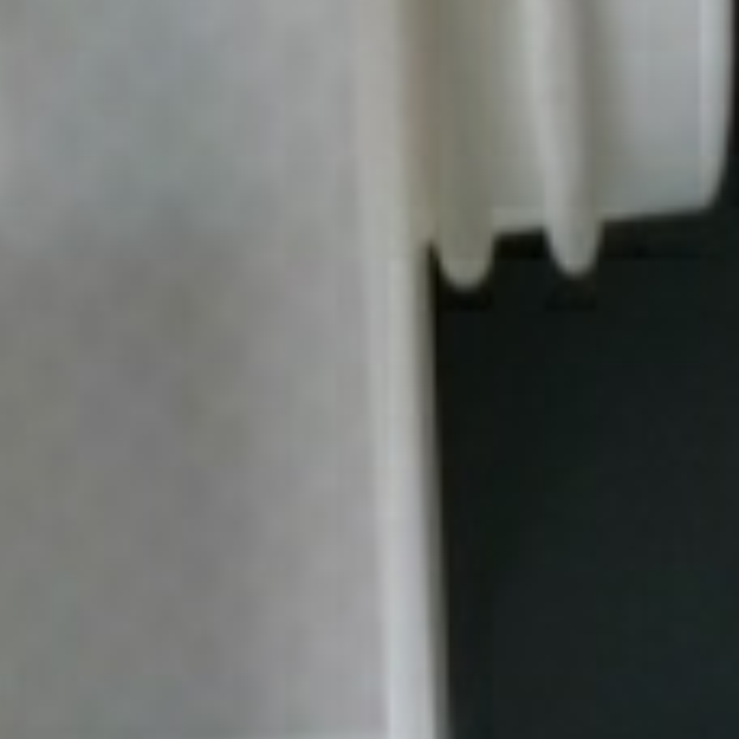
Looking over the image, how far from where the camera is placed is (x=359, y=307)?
128 millimetres

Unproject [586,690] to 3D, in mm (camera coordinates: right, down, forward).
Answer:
(29, 24, 139)

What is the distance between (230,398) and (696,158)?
6.5 cm

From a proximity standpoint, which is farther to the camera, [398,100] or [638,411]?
[638,411]

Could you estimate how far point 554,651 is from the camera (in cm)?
13.8

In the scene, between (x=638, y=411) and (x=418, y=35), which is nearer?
(x=418, y=35)

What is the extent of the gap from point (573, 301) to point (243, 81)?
0.044m

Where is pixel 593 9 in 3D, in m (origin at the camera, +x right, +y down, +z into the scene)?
(0.019, -0.017, 0.083)

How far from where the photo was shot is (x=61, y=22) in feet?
0.399

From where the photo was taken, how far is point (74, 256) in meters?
0.128

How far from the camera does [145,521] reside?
135 millimetres

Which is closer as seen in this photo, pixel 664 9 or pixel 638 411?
pixel 664 9

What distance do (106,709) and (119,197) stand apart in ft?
0.135

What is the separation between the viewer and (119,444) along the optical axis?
13.3 centimetres

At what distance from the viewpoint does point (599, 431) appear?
13.1 cm

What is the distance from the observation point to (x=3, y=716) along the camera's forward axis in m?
0.143

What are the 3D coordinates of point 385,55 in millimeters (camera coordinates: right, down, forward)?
(1, -14, 80)

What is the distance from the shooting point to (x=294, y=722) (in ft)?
0.461

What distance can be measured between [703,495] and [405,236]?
0.214 ft

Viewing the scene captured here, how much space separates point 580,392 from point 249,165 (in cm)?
4.5
